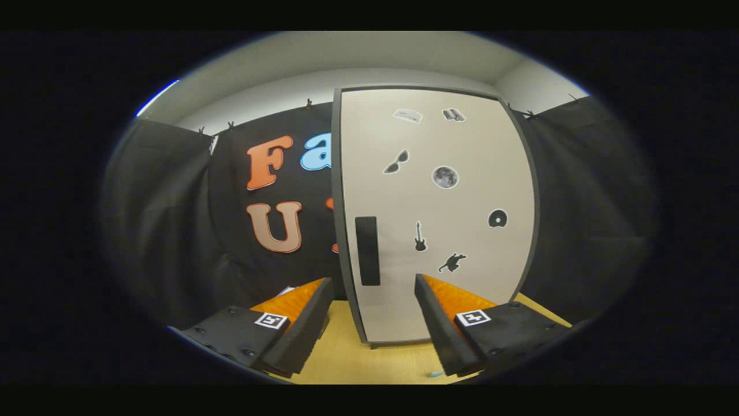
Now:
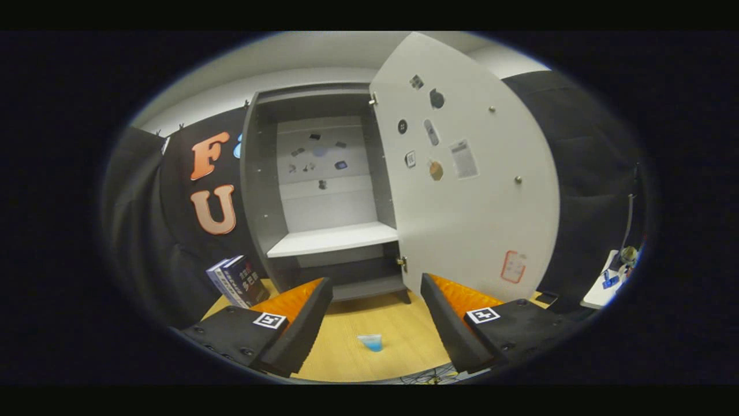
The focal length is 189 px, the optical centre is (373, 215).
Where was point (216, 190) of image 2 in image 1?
[278, 206]
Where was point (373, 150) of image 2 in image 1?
hidden
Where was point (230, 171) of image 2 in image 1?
[296, 184]
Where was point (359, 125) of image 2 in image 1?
hidden
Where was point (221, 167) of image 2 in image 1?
[284, 179]
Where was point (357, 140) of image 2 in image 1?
hidden
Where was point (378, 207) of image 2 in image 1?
hidden
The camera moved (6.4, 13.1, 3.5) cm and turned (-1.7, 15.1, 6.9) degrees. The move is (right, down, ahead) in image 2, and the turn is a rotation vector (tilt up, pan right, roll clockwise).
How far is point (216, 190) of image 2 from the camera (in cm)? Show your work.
Match in image 1: (278, 206)
Lens distortion: too large to triangulate
Estimated depth ≈ 74.6 cm
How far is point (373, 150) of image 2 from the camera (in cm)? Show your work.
Match in image 1: hidden, so can't triangulate
Estimated depth ≈ 69.6 cm
